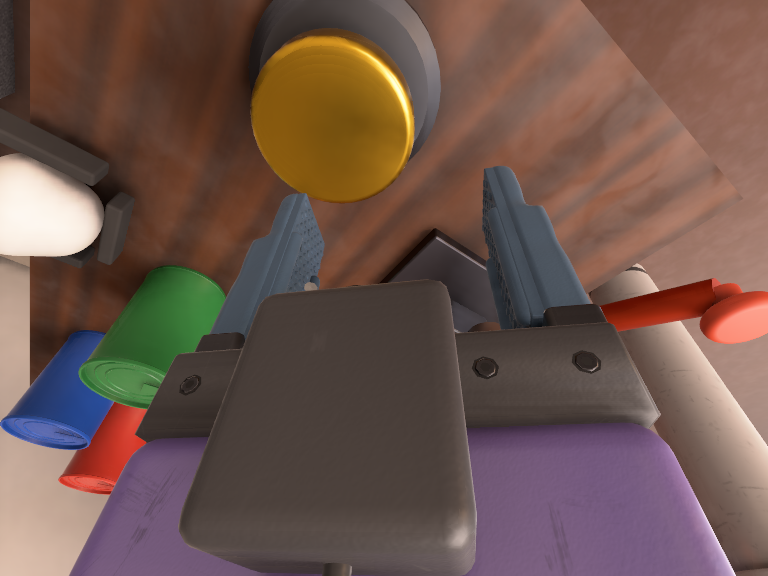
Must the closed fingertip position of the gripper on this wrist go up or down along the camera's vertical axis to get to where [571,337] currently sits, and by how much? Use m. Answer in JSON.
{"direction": "down", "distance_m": 0.043}

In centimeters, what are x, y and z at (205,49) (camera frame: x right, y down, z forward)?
(-9.5, -12.7, 19.3)

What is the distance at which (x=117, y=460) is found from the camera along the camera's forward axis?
0.445 m

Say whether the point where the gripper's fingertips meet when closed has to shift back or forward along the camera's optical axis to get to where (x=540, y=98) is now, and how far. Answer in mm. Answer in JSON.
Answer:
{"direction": "forward", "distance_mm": 50}

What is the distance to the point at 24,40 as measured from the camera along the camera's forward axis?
0.906 m

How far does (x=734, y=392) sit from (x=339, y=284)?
8.437 feet

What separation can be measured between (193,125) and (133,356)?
156 mm

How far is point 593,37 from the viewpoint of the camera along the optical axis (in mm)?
183

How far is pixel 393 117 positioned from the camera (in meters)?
0.157

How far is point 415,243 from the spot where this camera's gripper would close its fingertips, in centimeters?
12.7

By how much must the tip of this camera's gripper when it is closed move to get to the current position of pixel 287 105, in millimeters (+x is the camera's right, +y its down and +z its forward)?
(-47, -44, 0)

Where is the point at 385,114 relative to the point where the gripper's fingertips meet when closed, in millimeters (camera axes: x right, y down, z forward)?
(-5, -41, 1)

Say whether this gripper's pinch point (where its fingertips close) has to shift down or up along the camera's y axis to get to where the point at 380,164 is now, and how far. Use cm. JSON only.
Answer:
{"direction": "up", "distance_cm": 2.5}

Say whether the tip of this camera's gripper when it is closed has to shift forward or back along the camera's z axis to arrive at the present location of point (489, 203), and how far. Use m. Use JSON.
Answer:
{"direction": "back", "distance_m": 0.024}

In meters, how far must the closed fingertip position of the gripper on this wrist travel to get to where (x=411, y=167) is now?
0.094

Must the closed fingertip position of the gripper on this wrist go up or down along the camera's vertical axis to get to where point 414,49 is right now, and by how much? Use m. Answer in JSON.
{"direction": "up", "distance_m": 0.083}

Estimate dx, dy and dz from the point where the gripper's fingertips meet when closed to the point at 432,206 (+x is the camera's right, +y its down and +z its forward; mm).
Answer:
(29, -24, 102)

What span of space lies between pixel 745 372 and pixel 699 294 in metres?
2.373

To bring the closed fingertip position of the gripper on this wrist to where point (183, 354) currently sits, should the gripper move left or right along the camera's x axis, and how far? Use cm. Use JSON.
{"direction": "left", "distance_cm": 5.2}

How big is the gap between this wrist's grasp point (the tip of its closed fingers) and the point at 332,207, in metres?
0.116
